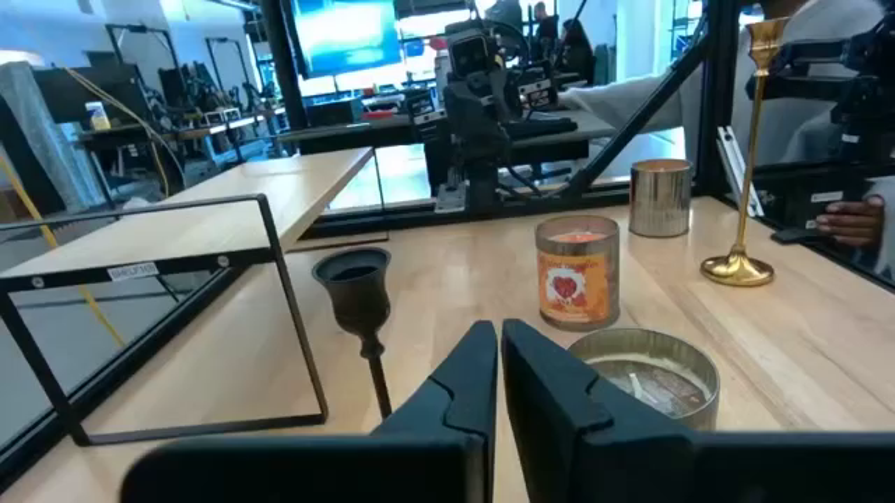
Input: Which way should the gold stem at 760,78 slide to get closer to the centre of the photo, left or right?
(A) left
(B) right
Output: A
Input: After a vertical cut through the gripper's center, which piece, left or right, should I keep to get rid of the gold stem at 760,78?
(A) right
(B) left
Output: B
